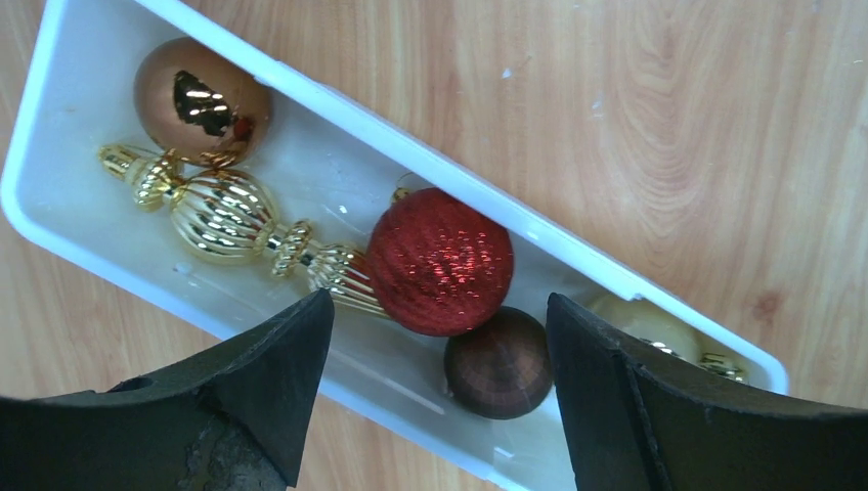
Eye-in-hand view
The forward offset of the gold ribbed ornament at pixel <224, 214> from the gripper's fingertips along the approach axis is 3.9 centimetres.
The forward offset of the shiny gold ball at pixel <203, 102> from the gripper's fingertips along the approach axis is 5.8 centimetres.
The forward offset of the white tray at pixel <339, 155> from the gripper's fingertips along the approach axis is 7.5 centimetres.
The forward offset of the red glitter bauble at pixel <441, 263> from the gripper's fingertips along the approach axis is 1.4 centimetres.
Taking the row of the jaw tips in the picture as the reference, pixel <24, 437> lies below it.
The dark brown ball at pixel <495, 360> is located 4.5 centimetres from the end effector's fingertips.
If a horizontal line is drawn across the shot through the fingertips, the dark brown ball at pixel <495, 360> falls below it.
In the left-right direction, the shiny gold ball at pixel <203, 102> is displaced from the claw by 8.3 centimetres left.
